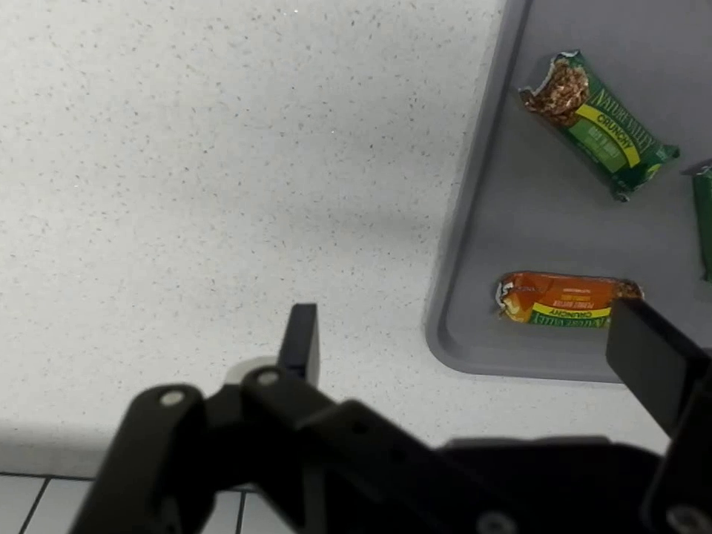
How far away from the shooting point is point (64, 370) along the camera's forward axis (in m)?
0.501

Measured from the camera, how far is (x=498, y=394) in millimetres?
542

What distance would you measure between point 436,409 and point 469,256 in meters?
0.184

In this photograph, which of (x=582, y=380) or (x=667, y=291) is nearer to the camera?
(x=667, y=291)

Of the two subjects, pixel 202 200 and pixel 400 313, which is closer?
pixel 202 200

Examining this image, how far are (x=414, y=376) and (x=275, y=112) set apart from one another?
0.282 metres

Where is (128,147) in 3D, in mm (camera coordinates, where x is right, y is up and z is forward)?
(-163, 85, 389)

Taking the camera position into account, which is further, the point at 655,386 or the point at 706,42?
the point at 706,42

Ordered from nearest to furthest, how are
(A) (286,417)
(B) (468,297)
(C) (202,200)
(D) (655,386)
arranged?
1. (A) (286,417)
2. (D) (655,386)
3. (C) (202,200)
4. (B) (468,297)

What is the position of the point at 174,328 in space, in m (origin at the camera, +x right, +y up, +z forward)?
(-0.160, -0.055, 0.479)

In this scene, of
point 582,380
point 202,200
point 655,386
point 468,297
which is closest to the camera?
point 655,386

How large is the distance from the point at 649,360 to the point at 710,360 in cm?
2.1

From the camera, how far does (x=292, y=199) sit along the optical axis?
417 mm

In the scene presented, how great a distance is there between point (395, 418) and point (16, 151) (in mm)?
405

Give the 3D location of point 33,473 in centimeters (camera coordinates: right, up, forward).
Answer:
(-34.0, -21.8, 57.7)

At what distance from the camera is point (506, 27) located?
337 mm

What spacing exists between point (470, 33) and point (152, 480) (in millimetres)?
347

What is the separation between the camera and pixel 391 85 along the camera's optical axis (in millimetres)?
372

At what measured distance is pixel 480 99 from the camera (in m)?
0.379

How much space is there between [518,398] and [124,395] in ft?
1.264

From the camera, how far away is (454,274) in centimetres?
44.5

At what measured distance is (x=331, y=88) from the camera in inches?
14.64

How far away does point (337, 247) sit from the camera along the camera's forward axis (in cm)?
44.2
